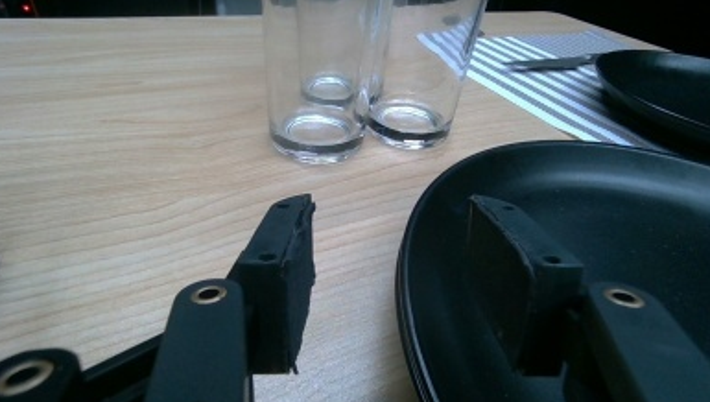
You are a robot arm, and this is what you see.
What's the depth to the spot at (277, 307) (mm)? 73 mm
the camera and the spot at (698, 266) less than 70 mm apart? no
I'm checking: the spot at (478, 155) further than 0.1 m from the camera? yes
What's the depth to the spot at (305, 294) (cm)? 8.8 cm
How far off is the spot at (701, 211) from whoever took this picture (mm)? 191 mm
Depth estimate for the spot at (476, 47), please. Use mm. 452 mm
